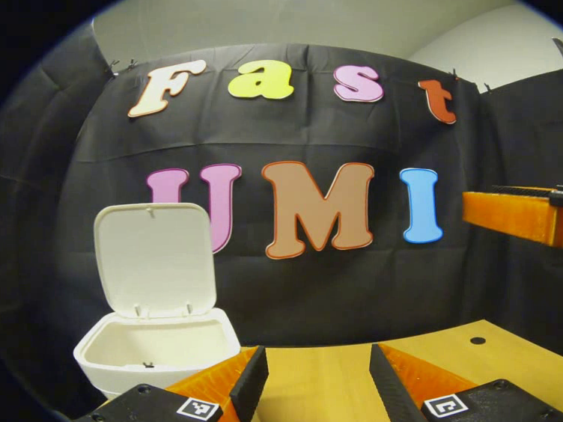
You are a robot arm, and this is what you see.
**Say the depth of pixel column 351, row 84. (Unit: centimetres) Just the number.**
70.8

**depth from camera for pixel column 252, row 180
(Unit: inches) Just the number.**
26.1

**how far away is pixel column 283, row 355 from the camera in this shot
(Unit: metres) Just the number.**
0.547

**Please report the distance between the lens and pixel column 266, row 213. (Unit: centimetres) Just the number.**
65.5

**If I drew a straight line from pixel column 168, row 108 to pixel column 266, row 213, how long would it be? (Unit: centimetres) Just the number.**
56.7

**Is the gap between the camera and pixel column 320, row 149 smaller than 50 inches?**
Yes

